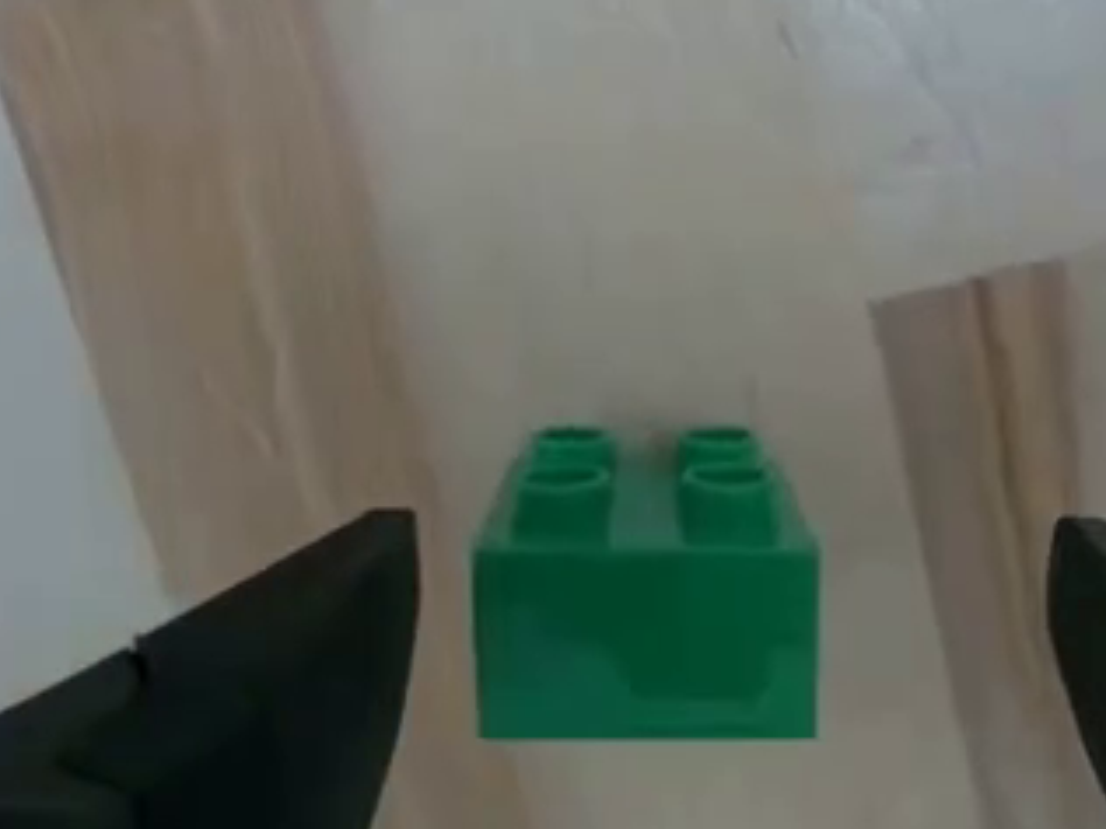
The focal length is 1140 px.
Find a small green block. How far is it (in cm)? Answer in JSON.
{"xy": [645, 589], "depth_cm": 10.5}
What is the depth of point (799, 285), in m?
0.13
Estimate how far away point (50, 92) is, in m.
0.13
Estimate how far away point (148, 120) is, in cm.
12.9
